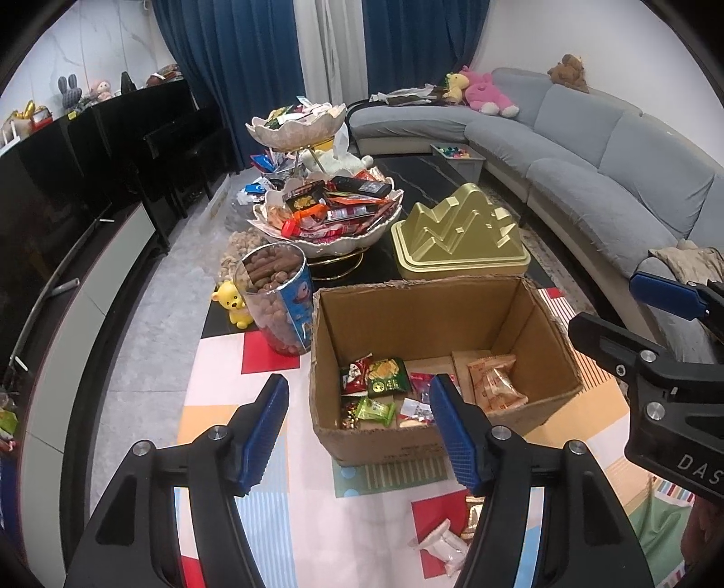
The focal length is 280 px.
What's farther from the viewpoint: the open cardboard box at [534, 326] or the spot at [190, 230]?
The spot at [190, 230].
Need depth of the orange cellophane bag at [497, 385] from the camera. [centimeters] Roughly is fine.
29 centimeters.
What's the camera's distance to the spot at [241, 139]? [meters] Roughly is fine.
1.96 meters.
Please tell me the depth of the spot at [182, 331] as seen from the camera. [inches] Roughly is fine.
39 inches.
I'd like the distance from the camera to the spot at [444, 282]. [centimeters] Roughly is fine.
27 centimeters.
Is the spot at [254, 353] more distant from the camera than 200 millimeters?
Yes.
